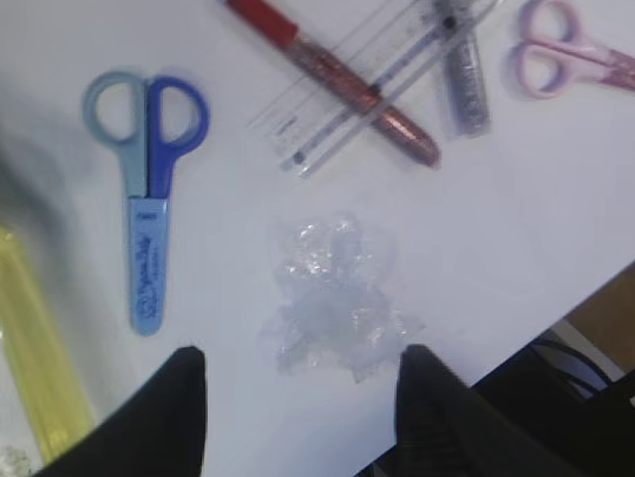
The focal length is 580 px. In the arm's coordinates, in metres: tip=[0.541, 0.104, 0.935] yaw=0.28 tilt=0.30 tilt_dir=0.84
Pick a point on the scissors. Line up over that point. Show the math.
Scissors: at (148, 157)
Going straight down, the gripper lands at: (209, 227)
Offset right in the image: about -0.028 m
Offset up in the image: about 0.034 m
Image right, in the arm's axes = (cos(yaw), sin(yaw)) = (cos(0.28), sin(0.28)) = (0.961, 0.276)
Image up, in the arm's axes = (-sin(yaw), cos(yaw)) = (-0.276, 0.961)
Move = offset right * image right + offset up * image up = -0.028 * (0.961, 0.276) + 0.034 * (-0.276, 0.961) = (-0.036, 0.025) m
Goal = tip + move = (0.541, 0.104) + (-0.036, 0.025) = (0.505, 0.129) m
Length of the move = sqrt((-0.036)^2 + 0.025^2) = 0.044 m
Already lined up (within 0.02 m)? 0.044 >= 0.02, so no
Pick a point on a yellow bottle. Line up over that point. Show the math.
Yellow bottle: at (1, 406)
Going straight down, the gripper lands at: (209, 227)
Offset right in the image: about -0.084 m
Offset up in the image: about -0.051 m
Image right, in the arm's axes = (cos(yaw), sin(yaw)) = (cos(0.28), sin(0.28)) = (0.961, 0.276)
Image up, in the arm's axes = (-sin(yaw), cos(yaw)) = (-0.276, 0.961)
Move = offset right * image right + offset up * image up = -0.084 * (0.961, 0.276) + (-0.051) * (-0.276, 0.961) = (-0.067, -0.072) m
Goal = tip + move = (0.541, 0.104) + (-0.067, -0.072) = (0.474, 0.032) m
Length of the move = sqrt((-0.067)^2 + (-0.072)^2) = 0.098 m
Already lined up (within 0.02 m)? 0.098 >= 0.02, so no
